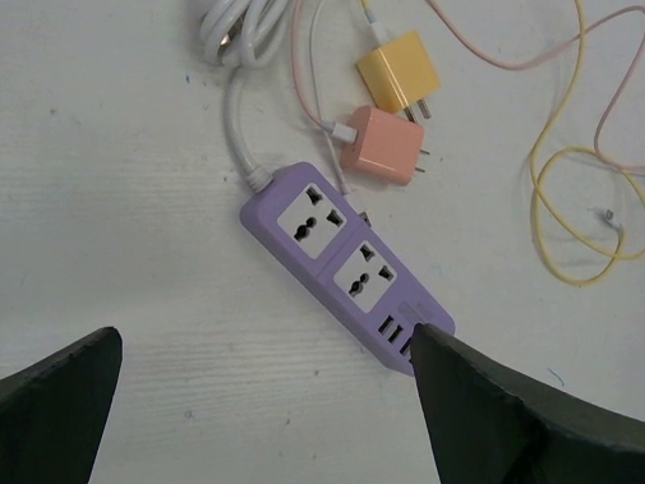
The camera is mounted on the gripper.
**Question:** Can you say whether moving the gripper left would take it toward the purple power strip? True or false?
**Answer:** False.

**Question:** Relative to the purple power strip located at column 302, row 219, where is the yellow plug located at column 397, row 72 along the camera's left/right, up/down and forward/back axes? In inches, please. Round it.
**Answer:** Right 2 inches, up 4 inches and forward 1 inch.

